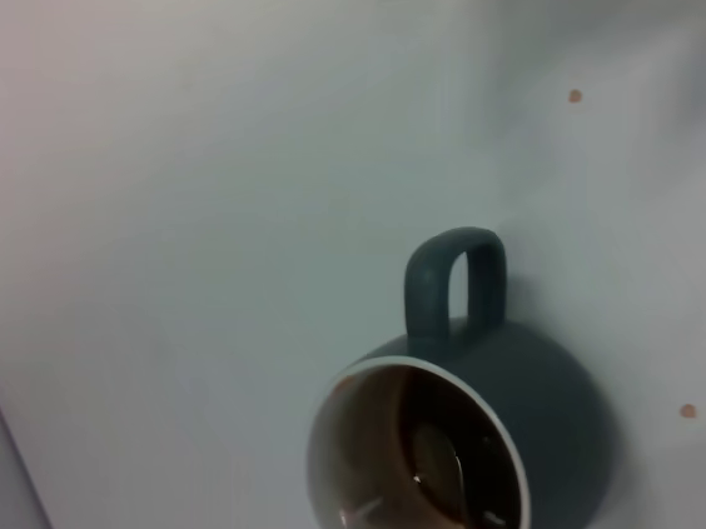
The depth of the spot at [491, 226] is thirty-one centimetres.
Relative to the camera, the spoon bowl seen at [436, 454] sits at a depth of thirty-one centimetres.
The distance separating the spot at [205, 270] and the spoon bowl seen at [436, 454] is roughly sixteen centimetres.
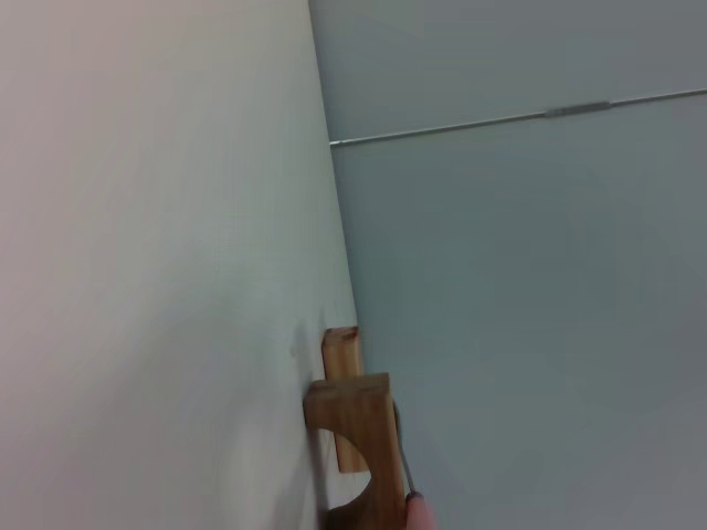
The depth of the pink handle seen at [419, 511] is twenty-two centimetres.
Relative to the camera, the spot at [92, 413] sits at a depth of eight centimetres.
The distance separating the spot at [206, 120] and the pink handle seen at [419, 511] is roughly fourteen centimetres.
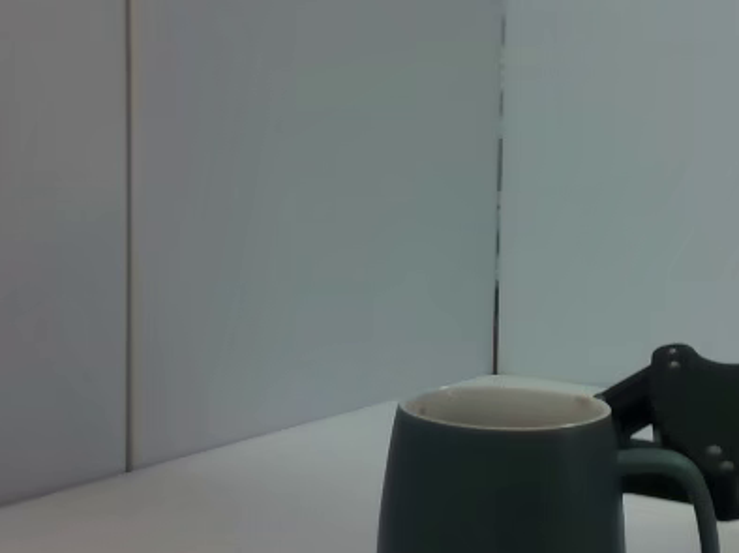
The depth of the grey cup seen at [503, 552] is forty centimetres.
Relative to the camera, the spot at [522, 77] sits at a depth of ninety-two centimetres.
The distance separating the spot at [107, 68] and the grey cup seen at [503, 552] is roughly thirty-five centimetres.
